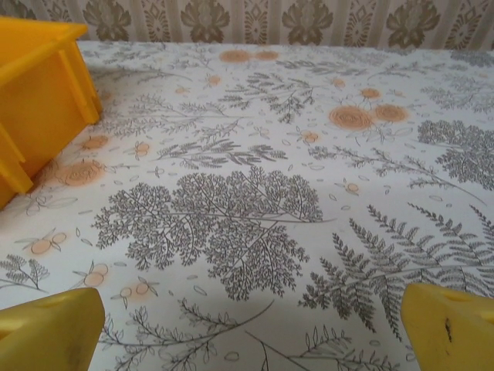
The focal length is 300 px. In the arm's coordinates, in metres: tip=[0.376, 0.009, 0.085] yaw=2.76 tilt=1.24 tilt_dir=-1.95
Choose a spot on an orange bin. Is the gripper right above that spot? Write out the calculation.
Orange bin: at (38, 85)
Spot straight below the gripper: (254, 367)
Error right in the image ≈ -0.152 m
Error up in the image ≈ 0.165 m
Image right, in the arm's axes = (cos(yaw), sin(yaw)) = (cos(2.76), sin(2.76)) = (-0.928, 0.372)
Image up, in the arm's axes = (-sin(yaw), cos(yaw)) = (-0.372, -0.928)
Move = error right × image right + error up × image up = -0.152 × (-0.928, 0.372) + 0.165 × (-0.372, -0.928) = (0.080, -0.210) m
New position = tip + move = (0.376, 0.009) + (0.080, -0.210) = (0.456, -0.201) m
Length of the move = √(0.080² + (-0.210)²) = 0.225 m
Lined up (within 0.02 m)? 0.225 ≥ 0.02, so no
